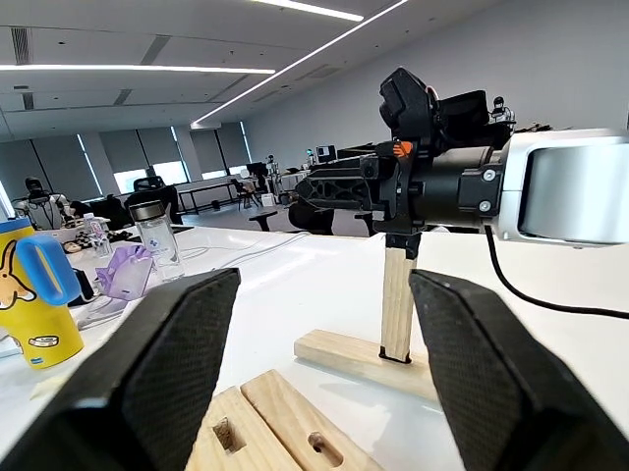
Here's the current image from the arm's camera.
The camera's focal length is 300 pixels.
The straight-line distance between the surface at (464,319) and the surface at (300,453) is 183mm.
The straight-line distance between the surface at (403,258) and the surface at (201,408) is 183mm.
The straight-line distance between the surface at (501,404) and the surface at (396,382) is 225mm.
Behind the surface at (300,453), at a greater camera distance, sits the surface at (396,382), by 62mm.
From where the picture was taken, the surface at (316,393) is about 273mm away.
The surface at (201,408) has a depth from the camera of 73mm.
Looking through the camera, the surface at (464,319) is about 66mm away.
